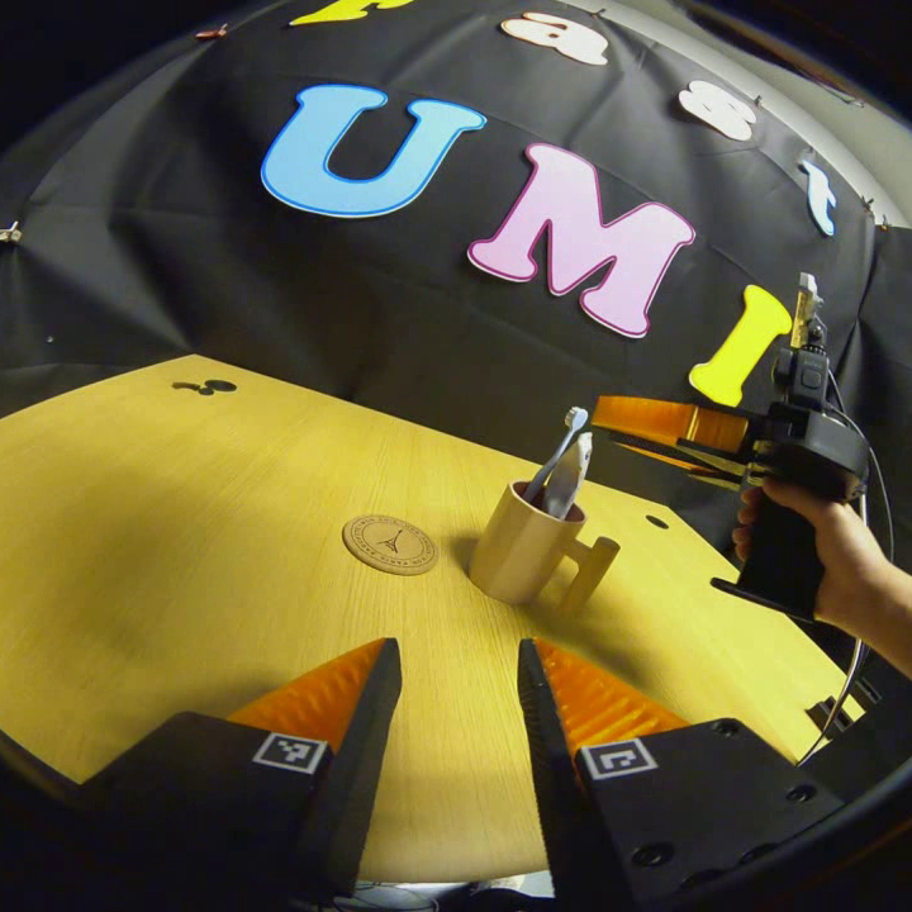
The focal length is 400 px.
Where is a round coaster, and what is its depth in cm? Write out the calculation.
Pixel: (390, 545)
Opposite edges: (341, 533), (437, 557)
Size in pixels = sqrt((437 - 341)^2 + (557 - 533)^2) = 99 px
Actual size ≈ 9.1 cm
Distance from the camera = focal length * actual size / size in pixels = 400 * 9.1 / 99 = 36.8 cm
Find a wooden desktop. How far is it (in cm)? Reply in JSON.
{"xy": [166, 532], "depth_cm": 24.0}
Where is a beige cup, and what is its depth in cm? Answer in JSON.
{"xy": [521, 554], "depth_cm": 33.2}
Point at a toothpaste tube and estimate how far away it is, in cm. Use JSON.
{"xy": [569, 479], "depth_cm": 32.8}
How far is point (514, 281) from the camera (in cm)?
59.0
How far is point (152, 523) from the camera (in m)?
0.24
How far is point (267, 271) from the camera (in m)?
0.54
